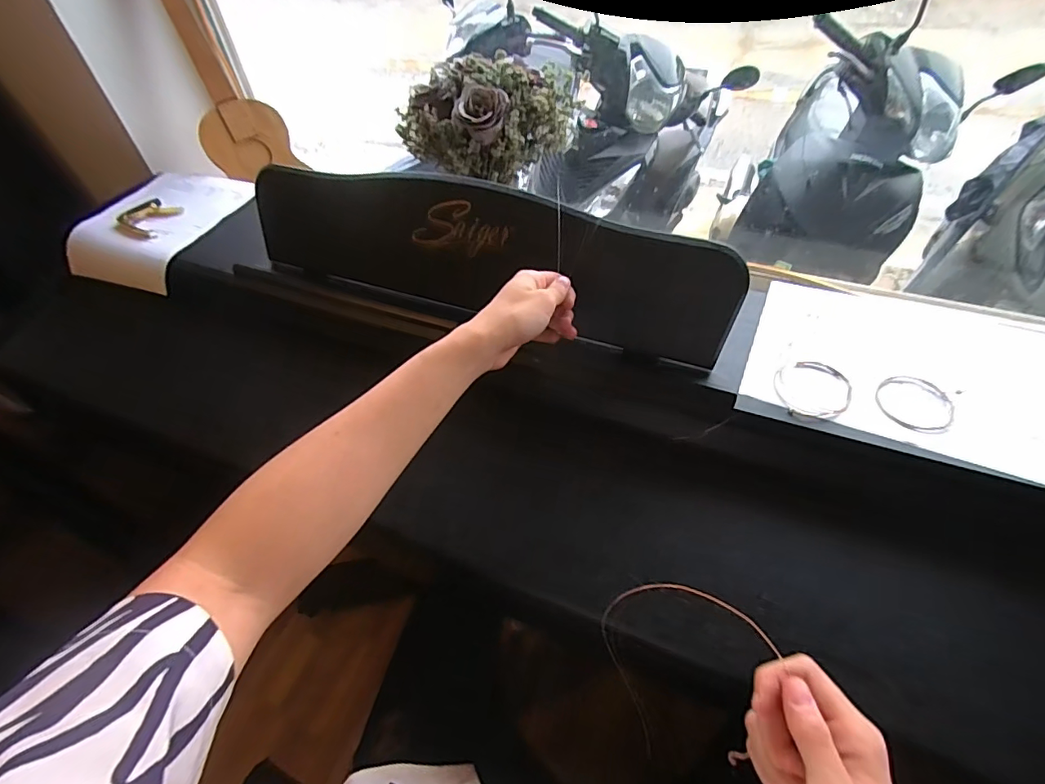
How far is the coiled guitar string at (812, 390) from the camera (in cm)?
48.6
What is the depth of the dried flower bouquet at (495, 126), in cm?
64.9
